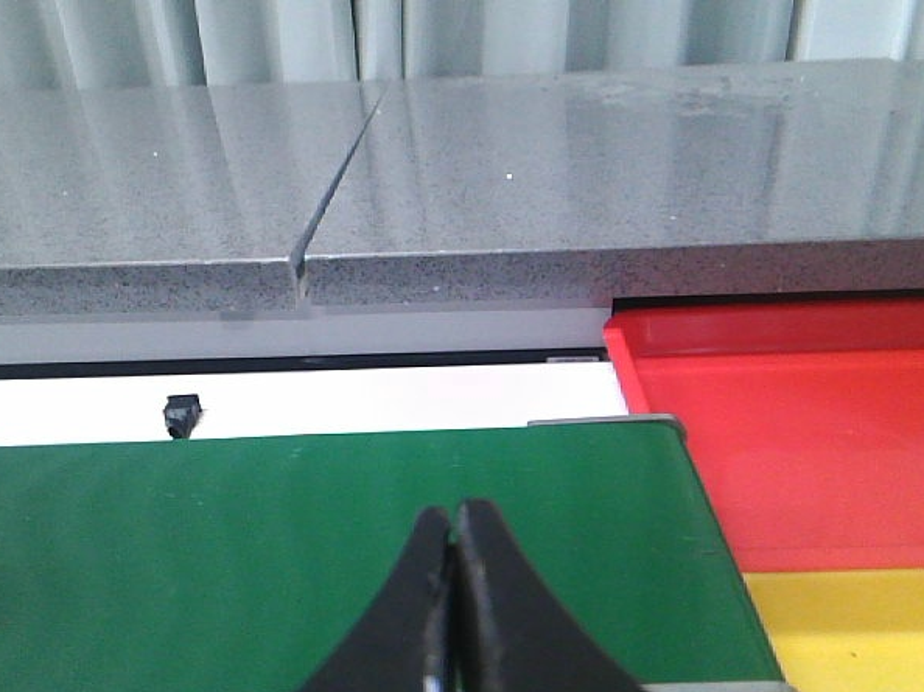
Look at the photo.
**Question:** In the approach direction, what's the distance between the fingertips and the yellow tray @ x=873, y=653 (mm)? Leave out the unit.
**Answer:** 180

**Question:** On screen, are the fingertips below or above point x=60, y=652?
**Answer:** above

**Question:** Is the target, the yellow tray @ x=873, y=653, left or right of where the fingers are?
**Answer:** right

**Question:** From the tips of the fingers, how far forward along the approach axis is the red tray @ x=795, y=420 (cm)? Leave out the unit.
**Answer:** 35.4

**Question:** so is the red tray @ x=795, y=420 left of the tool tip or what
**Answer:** no

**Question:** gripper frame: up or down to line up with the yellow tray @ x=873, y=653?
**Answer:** down

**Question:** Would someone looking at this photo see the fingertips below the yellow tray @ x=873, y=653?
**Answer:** no

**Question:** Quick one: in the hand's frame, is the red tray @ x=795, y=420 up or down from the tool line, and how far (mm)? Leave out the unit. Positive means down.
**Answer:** 143

